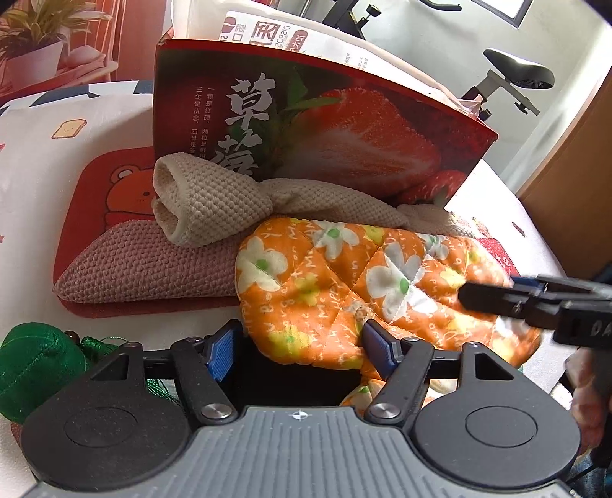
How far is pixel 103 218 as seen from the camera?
0.537ft

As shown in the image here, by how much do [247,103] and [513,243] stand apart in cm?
39.0

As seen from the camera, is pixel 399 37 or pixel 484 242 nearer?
pixel 484 242

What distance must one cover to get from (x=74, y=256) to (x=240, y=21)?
16.8cm

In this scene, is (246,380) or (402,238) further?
(402,238)

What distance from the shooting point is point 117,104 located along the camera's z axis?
0.825ft

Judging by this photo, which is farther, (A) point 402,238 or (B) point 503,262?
(B) point 503,262

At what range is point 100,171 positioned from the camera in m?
0.187

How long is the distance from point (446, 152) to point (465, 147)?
22mm

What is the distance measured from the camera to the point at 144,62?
18.39 inches

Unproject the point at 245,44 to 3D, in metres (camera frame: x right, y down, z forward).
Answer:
(-0.029, -0.107, 0.111)

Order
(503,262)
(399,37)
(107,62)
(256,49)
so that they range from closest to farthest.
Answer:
(256,49) → (503,262) → (107,62) → (399,37)

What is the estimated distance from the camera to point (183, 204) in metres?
0.121

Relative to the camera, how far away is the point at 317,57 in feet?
0.413

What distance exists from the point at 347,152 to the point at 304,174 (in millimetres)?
34

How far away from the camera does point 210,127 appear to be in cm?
14.6

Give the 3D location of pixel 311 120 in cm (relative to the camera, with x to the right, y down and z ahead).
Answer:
(0.5, -8.5, 15.9)

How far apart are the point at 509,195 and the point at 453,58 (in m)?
0.685

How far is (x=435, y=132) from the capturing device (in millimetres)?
187

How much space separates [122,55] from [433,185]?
66.5 cm

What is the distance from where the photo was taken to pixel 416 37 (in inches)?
30.53

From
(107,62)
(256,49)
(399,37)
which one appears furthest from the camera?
(399,37)

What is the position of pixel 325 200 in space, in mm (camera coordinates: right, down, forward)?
(14, -36, 171)
